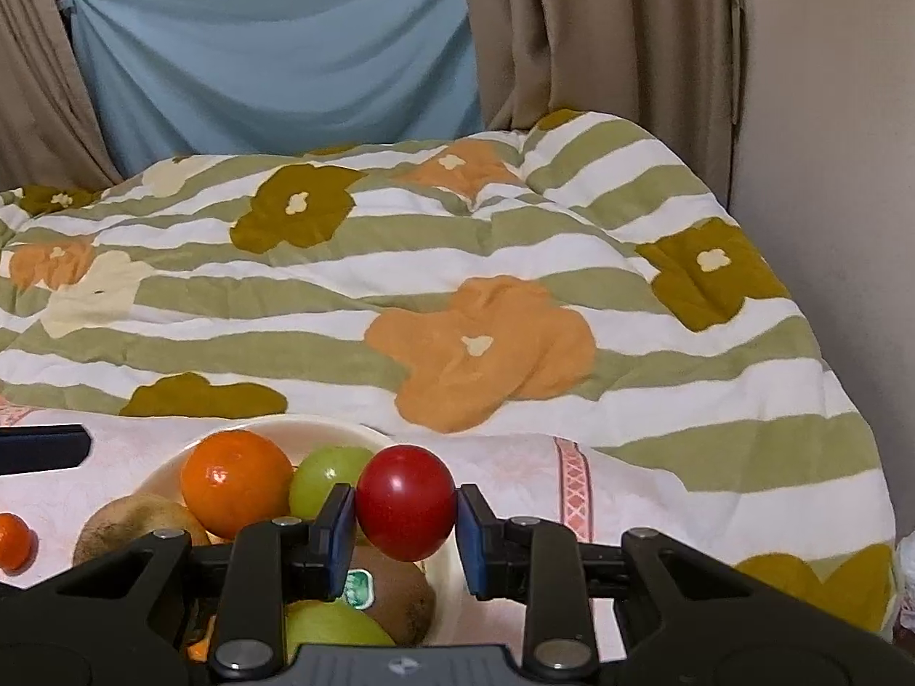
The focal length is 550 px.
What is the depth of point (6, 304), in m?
0.92
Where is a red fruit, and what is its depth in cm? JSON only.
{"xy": [406, 501], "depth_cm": 13.2}
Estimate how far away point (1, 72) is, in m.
1.10
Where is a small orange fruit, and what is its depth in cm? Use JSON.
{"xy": [9, 541], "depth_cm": 27.5}
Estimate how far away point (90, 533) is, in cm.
21.9
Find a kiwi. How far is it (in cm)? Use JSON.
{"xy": [397, 598], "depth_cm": 21.3}
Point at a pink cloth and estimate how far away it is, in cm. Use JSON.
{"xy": [503, 463], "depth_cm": 30.8}
